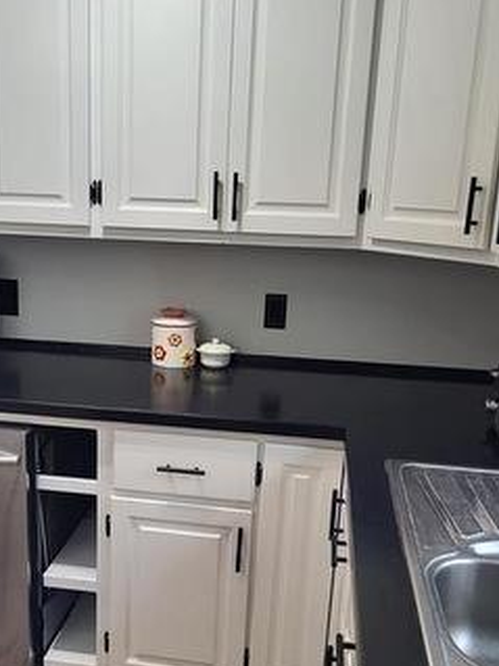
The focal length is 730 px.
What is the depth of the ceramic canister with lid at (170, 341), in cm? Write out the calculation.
Edge pixels: (172, 306), (172, 369)
True span ≈ 19.3 cm
Span in the image = 369 - 306 = 63 px
Depth = focal length · true span / span in the image = 730 · 19.3 / 63 = 223.6 cm
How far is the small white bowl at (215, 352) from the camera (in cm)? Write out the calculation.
Edge pixels: (196, 351), (234, 351)
True span ≈ 11.5 cm
Span in the image = 234 - 196 = 38 px
Depth = focal length · true span / span in the image = 730 · 11.5 / 38 = 220.9 cm
